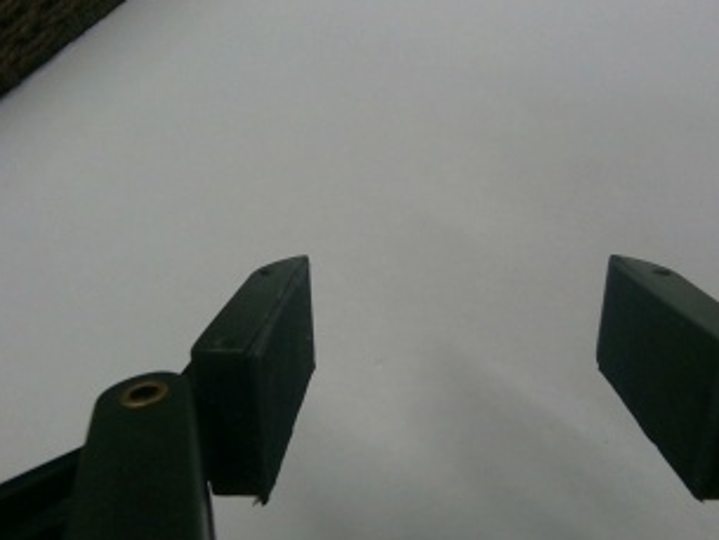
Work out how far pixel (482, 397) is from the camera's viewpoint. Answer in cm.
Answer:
16.6
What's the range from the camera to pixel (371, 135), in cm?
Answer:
22.7
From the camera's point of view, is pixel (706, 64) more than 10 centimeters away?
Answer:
yes
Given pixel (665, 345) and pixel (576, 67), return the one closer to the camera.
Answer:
pixel (665, 345)
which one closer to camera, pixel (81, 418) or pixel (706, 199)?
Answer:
pixel (706, 199)
